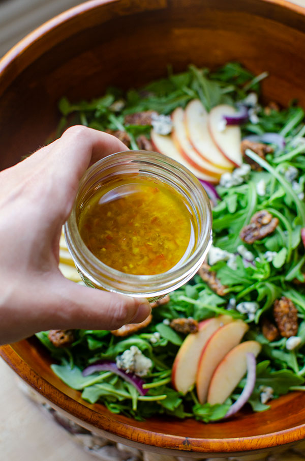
In this image, the depth of the candied pecan at (131, 327) is roughly 0.400 m.
From the image, the width of the mason jar at (161, 176) is estimated at 0.076 m.
A gripper closing on the jar rim at (119, 274) needs an opening of about 0.075 m.
Of the two objects, the candied pecan at (131, 327) and the apple slice at (217, 353), the larger is the apple slice.
The distance from the camera to the red onion slice at (246, 387) is 0.400 m.
Measured across, the vinaigrette dressing comes to 0.066 m.
